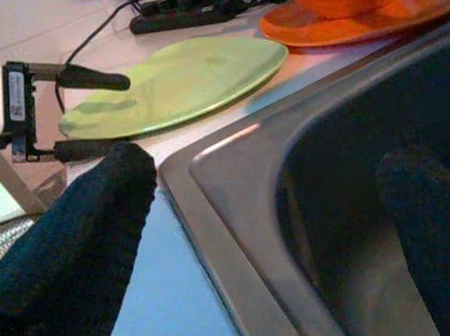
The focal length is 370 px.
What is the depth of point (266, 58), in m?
0.35
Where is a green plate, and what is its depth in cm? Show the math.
Position in the image: (195, 76)
Edge pixels: (62, 131), (276, 43)
Size in pixels = √((276 − 62)² + (131 − 43)²) = 231 px
True size ≈ 23.0 cm
Distance from the camera = focal length × true size ÷ size in pixels = 370 × 23.0 ÷ 231 = 36.8 cm
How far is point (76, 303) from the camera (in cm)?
6.1
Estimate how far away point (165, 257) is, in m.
0.19
